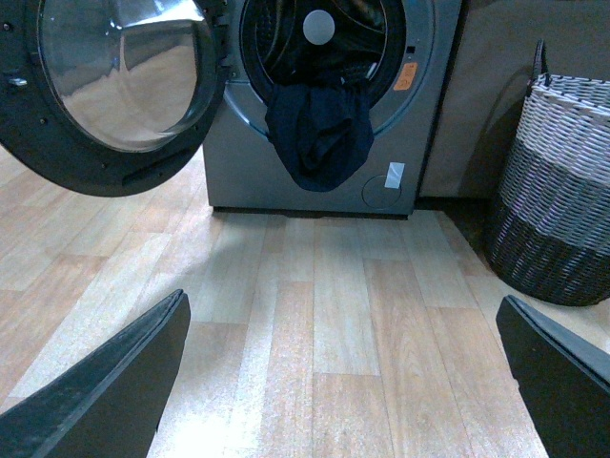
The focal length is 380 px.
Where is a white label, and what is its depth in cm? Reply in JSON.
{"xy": [396, 167], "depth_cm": 111.7}
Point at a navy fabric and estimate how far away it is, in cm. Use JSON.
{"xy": [318, 123], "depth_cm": 94.5}
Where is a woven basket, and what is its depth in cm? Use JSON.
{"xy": [547, 243], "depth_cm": 87.9}
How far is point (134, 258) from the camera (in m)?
0.961
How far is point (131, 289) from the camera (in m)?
0.872
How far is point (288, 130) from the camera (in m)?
0.981
